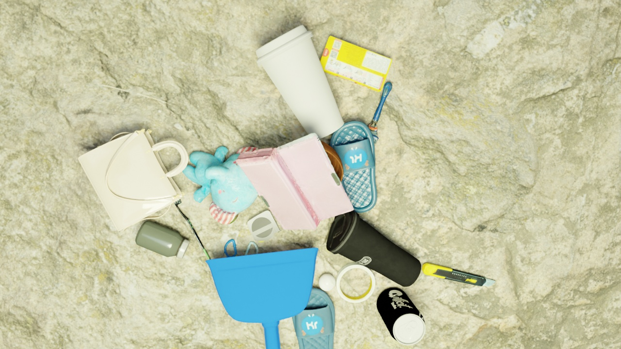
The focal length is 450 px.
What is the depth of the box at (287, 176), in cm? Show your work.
Edges: (270, 147), (312, 230)
Real size across the line of sight ≈ 19.2 cm
Size in pixels = √((312 - 270)² + (230 - 147)²) = 93 px
Depth = focal length × real size / size in pixels = 450 × 19.2 / 93 = 92.9 cm
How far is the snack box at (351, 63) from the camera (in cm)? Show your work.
Edges: (322, 51), (386, 76)
Real size across the line of sight ≈ 15.3 cm
Size in pixels = √((386 - 322)² + (76 - 51)²) = 69 px
Depth = focal length × real size / size in pixels = 450 × 15.3 / 69 = 99.8 cm
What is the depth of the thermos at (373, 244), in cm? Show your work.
Edges: (330, 227), (420, 270)
Real size across the line of sight ≈ 22.9 cm
Size in pixels = √((420 - 330)² + (270 - 227)²) = 100 px
Depth = focal length × real size / size in pixels = 450 × 22.9 / 100 = 103.0 cm
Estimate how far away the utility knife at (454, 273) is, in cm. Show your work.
Edges: (421, 267), (493, 284)
Real size across the line of sight ≈ 17.8 cm
Size in pixels = √((493 - 421)² + (284 - 267)²) = 74 px
Depth = focal length × real size / size in pixels = 450 × 17.8 / 74 = 108.2 cm
